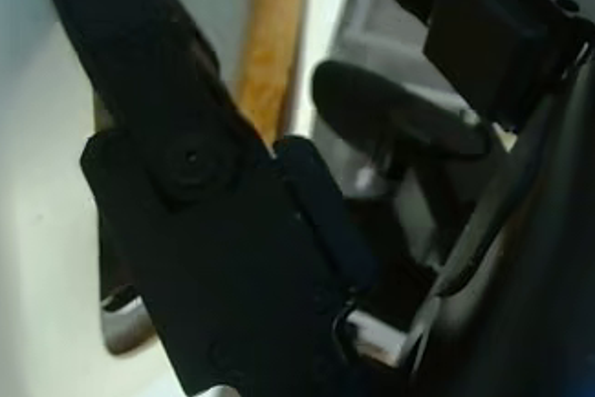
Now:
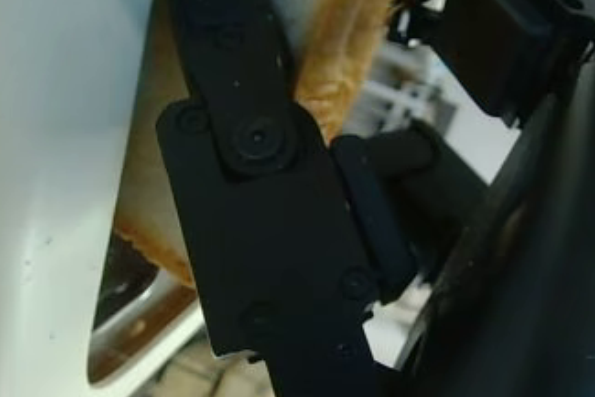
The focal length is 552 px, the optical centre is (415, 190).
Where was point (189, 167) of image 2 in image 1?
moved
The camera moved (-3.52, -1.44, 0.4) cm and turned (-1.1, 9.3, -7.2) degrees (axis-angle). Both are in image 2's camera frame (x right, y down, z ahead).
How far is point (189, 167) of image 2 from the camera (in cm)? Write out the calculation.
Same point in image 1: it moved, so can't triangulate
Estimated depth ≈ 7.6 cm
